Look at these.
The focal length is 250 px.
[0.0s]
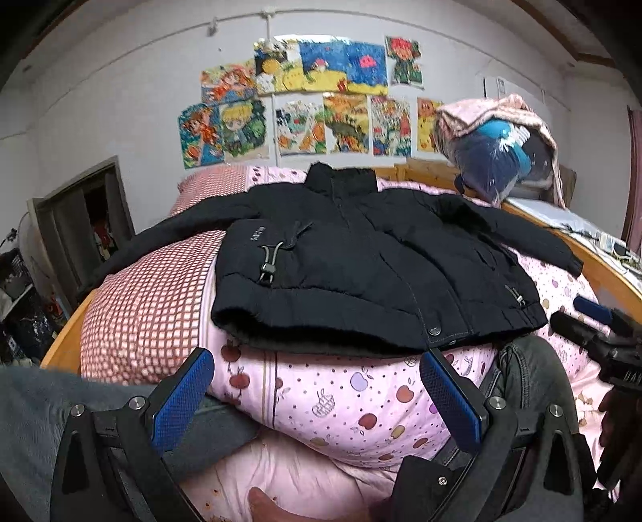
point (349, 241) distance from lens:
31.7 cm
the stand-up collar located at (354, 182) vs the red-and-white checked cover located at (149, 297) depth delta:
49.1 cm
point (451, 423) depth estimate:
7.4 cm
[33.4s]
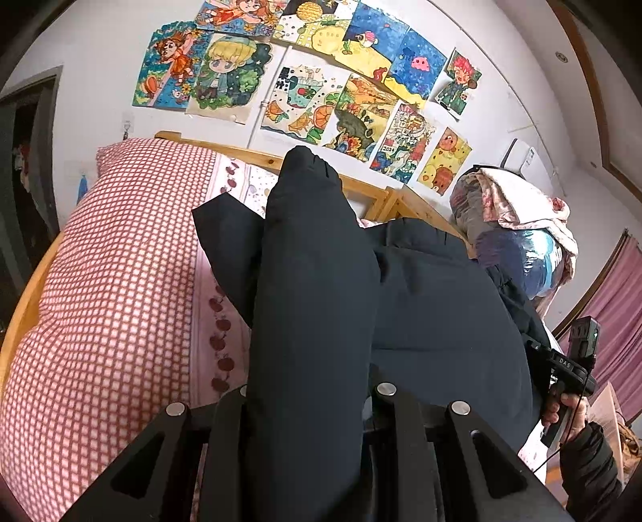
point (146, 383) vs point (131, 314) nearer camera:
Point (146, 383)
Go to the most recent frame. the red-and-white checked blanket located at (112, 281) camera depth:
19.7 cm
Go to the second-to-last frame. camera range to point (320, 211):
59.3 cm
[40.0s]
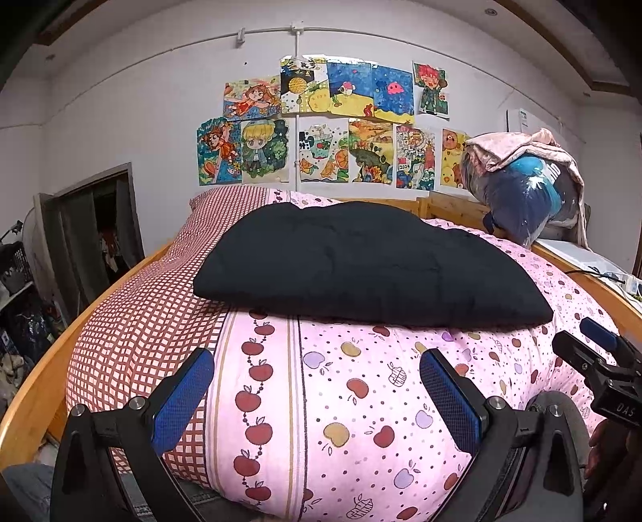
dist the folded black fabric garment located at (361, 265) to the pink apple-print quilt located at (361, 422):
15.0 cm
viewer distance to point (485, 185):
70.4 cm
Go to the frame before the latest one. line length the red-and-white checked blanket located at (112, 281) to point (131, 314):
4.8 cm
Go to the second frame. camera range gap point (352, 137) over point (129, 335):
77.7 cm
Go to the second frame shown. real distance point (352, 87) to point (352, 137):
23.8 cm
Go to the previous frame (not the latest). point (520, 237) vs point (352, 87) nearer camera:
Point (520, 237)
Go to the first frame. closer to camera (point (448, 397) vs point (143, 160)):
Point (448, 397)
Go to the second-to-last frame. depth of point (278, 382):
7.4 cm
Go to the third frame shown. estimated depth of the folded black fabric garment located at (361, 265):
25.1 cm
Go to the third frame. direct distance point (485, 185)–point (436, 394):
91.8 cm
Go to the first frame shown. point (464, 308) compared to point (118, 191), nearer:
Point (464, 308)
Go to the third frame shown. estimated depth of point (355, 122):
113.0 cm
